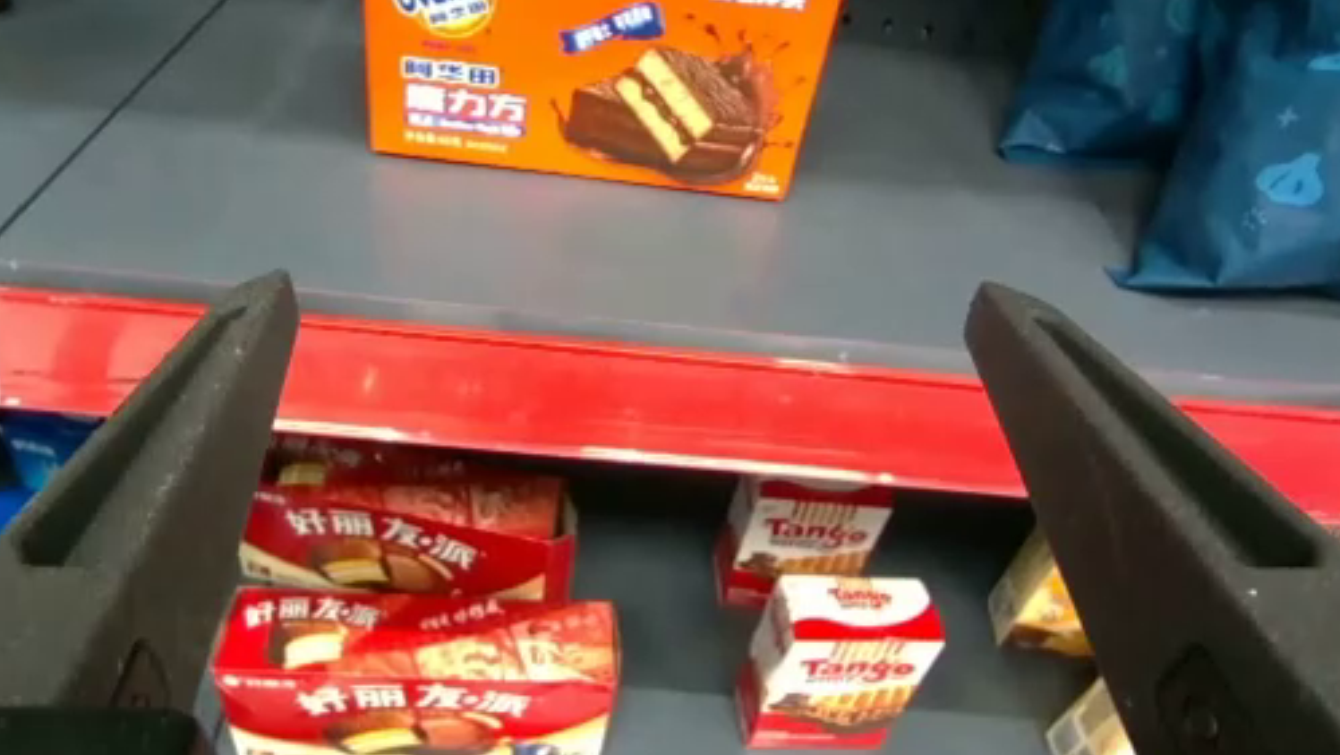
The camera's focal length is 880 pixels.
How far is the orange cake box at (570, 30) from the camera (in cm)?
33.7
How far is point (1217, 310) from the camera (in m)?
0.331
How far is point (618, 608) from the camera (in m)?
0.629
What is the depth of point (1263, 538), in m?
0.081
